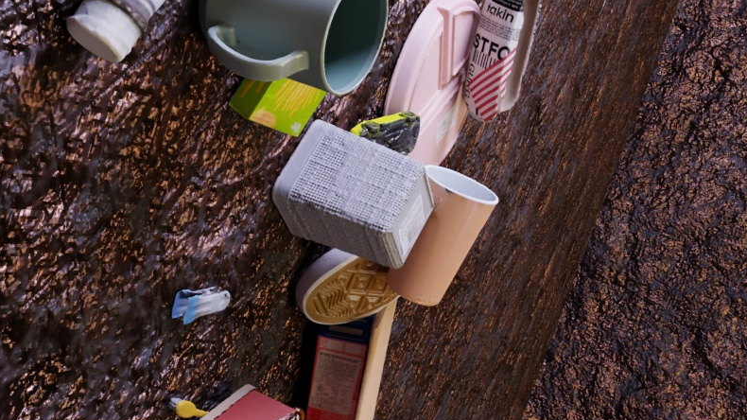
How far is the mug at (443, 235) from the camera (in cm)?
85.0
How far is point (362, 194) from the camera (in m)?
0.738
